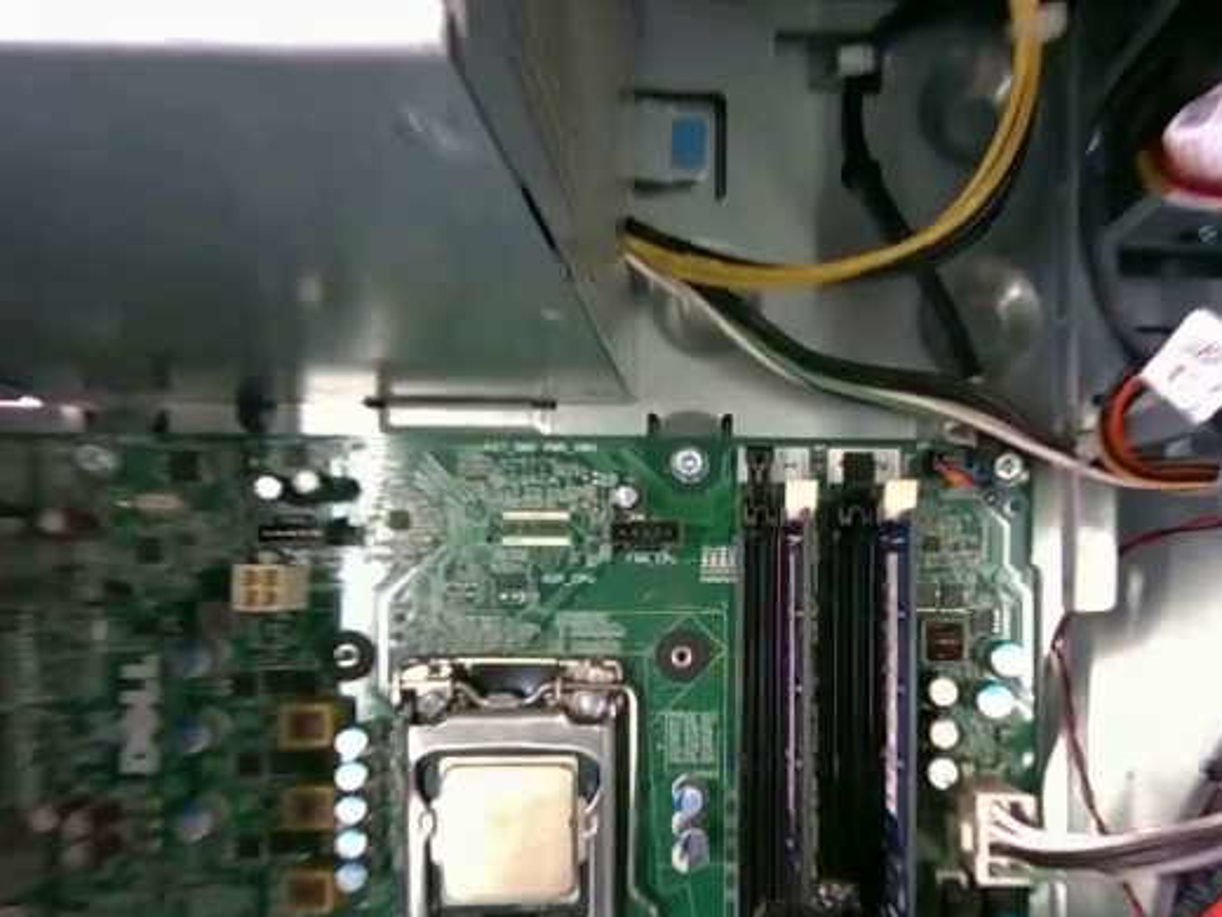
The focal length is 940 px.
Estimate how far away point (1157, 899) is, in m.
0.176
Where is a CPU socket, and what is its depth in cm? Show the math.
Pixel: (520, 741)
Endpoints: (407, 810), (616, 810)
Apparent size = 616 - 407 = 209 px
Actual size ≈ 4.6 cm
Distance = focal length * actual size / apparent size = 940 * 4.6 / 209 = 20.7 cm
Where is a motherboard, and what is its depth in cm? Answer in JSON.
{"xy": [414, 746], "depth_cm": 20.4}
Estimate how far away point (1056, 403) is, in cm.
22.4
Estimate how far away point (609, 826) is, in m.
0.206
